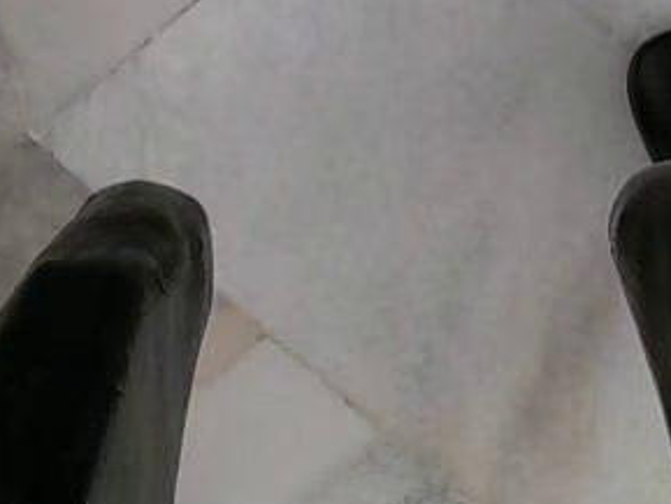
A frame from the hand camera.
[INFO] point [409, 17] camera distance: 0.624 metres
[INFO] point [488, 330] range from camera: 0.669 metres
[INFO] far object point [33, 19] vs point [121, 400]: Point [33, 19]
[INFO] point [98, 33] depth value: 0.675 metres
[INFO] 3D distance between point [121, 400] and point [82, 80]: 0.657 metres
